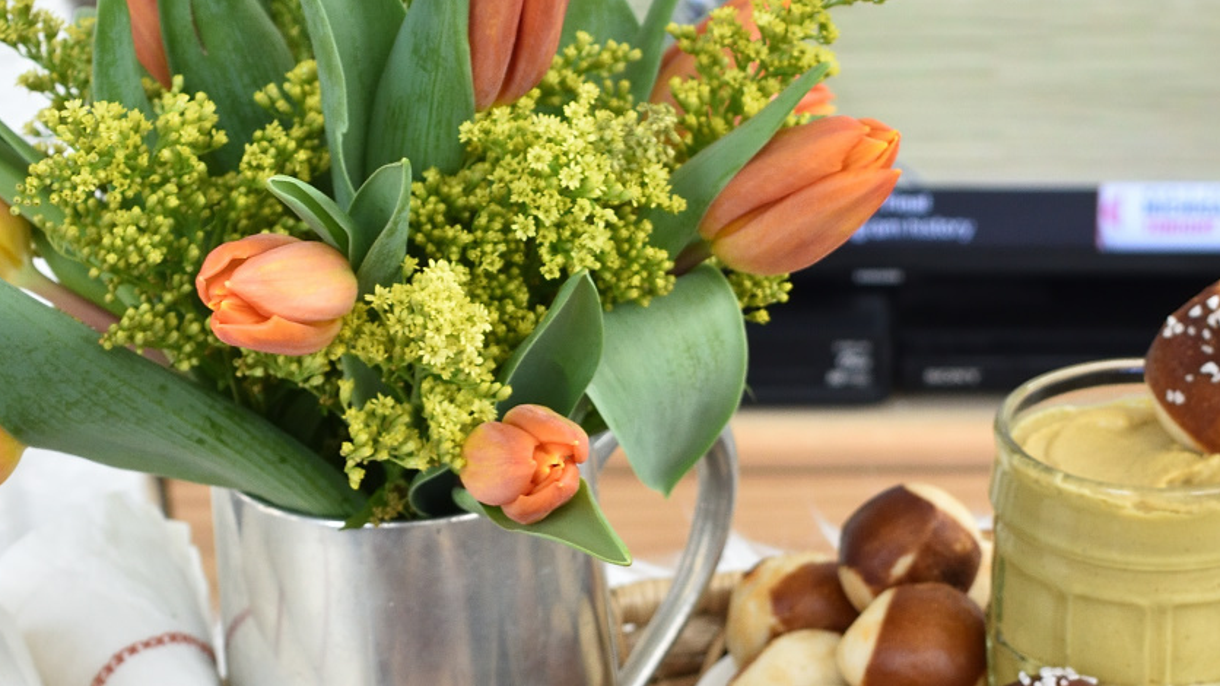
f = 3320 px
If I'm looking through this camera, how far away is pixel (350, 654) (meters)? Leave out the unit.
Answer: 0.754
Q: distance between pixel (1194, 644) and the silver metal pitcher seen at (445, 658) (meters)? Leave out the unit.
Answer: 0.180
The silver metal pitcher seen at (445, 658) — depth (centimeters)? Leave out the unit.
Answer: 75.3
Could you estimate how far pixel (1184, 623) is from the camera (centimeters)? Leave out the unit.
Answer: 79.8
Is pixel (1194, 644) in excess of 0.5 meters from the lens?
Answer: Yes
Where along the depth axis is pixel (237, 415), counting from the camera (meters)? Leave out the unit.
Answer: 0.709
